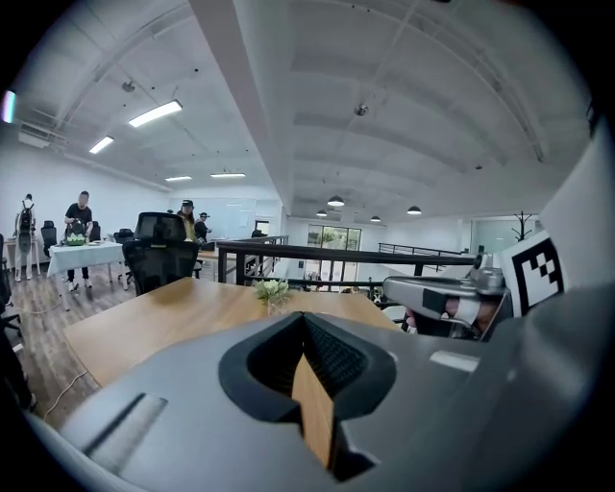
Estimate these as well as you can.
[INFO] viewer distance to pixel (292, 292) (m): 0.83
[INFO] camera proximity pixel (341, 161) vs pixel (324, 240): pixel (341, 161)
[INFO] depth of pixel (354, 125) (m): 2.74
